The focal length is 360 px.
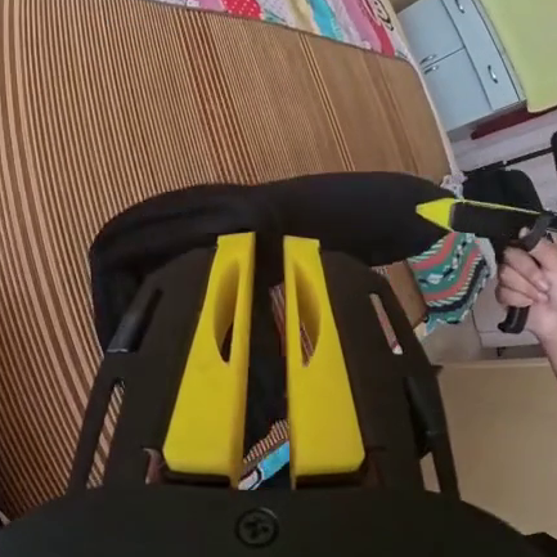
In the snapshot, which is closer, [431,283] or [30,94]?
[30,94]

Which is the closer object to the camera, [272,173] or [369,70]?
[272,173]

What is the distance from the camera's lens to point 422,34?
1.748 metres

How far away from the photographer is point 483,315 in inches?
105.09

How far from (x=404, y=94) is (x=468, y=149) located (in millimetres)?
1398

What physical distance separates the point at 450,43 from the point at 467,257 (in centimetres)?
157.5

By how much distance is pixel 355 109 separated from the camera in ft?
2.717

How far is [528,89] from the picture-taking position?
1547 millimetres

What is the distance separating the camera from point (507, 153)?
1957mm

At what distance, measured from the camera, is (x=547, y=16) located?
1.306 m

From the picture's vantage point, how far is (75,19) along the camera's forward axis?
15.68 inches

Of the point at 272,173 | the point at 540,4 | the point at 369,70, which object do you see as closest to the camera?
the point at 272,173

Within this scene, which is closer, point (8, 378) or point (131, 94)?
point (8, 378)

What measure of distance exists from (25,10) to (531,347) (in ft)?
10.482

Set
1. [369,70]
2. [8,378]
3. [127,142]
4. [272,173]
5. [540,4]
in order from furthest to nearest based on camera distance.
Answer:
[540,4] > [369,70] > [272,173] > [127,142] > [8,378]

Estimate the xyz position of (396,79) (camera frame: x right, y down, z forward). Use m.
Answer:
(0.381, -0.625, 1.005)

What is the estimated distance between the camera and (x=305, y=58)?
0.735 metres

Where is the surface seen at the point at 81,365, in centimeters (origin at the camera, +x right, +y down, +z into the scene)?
(-22.6, 10.5, 37.9)

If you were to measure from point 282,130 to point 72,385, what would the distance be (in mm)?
555

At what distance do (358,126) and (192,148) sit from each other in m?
0.479

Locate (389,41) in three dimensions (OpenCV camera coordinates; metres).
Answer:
(0.381, -0.793, 1.031)

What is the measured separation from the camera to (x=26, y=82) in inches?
14.03

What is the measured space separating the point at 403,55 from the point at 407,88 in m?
0.160
